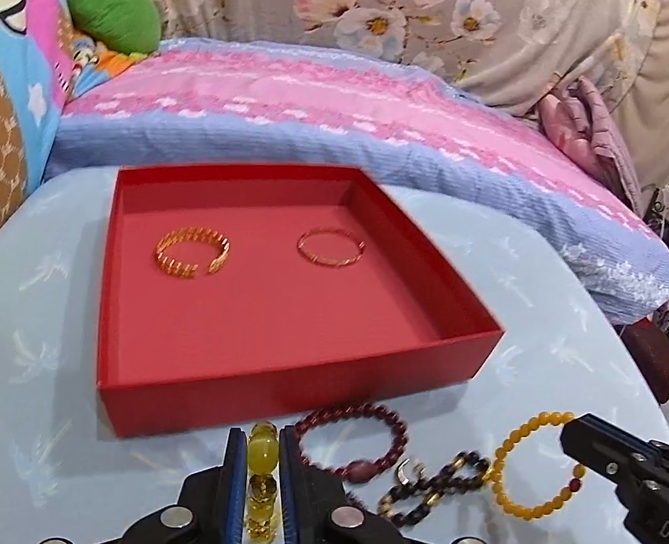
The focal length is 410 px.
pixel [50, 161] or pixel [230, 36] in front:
pixel [50, 161]
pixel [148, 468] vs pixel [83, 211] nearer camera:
pixel [148, 468]
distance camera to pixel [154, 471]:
17.3 cm
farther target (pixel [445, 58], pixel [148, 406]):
pixel [445, 58]
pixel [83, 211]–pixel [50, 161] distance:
19.5 cm
